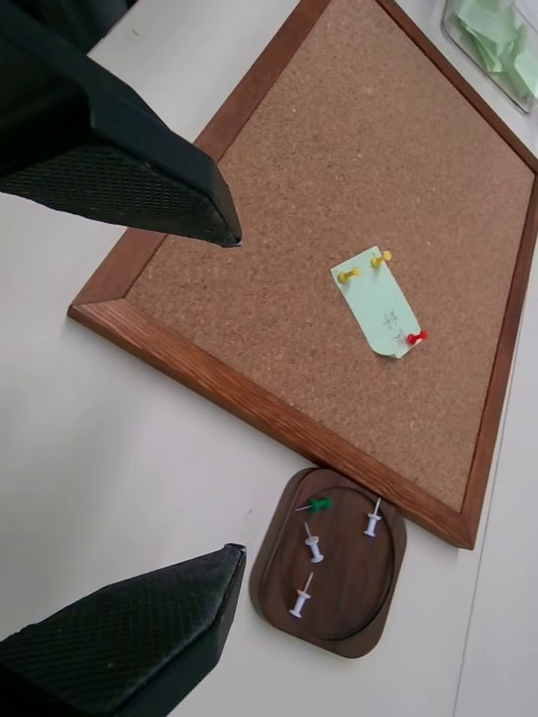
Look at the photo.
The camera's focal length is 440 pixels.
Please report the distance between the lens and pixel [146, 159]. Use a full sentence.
The camera is separated from pixel [146, 159] by 6 centimetres.
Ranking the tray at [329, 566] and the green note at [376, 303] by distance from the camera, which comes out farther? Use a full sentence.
Checking the tray at [329, 566] against the green note at [376, 303], the farther from the camera turns out to be the green note.
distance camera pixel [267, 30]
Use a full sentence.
Looking through the camera, pixel [267, 30] is about 32 centimetres away.
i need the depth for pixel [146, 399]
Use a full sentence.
From where the picture was taken, pixel [146, 399] is about 23 centimetres away.
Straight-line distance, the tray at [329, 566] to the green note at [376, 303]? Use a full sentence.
The tray at [329, 566] and the green note at [376, 303] sit about 17 centimetres from each other.
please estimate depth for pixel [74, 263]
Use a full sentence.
The estimated depth of pixel [74, 263] from the camera is 23 centimetres.
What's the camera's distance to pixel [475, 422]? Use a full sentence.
The depth of pixel [475, 422] is 32 centimetres.
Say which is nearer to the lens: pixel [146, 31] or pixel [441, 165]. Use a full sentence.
Pixel [146, 31] and pixel [441, 165] differ in depth, and the closer of them is pixel [146, 31].
